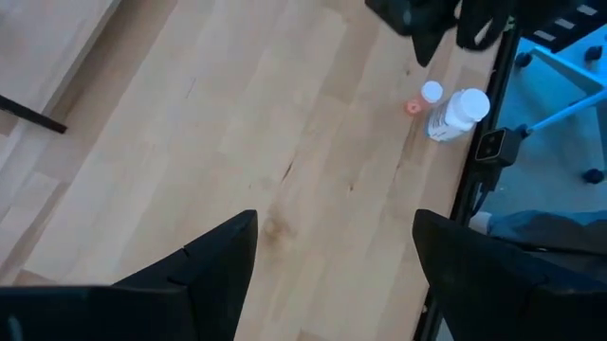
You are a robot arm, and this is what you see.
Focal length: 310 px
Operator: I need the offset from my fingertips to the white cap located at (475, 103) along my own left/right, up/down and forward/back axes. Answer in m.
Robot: right 0.199 m, up 0.008 m and forward 0.288 m
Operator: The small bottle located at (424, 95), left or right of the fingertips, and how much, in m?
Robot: right 0.143 m
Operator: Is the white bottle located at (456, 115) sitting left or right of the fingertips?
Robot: right
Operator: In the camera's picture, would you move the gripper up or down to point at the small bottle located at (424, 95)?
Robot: up
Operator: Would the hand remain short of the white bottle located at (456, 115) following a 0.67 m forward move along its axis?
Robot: no
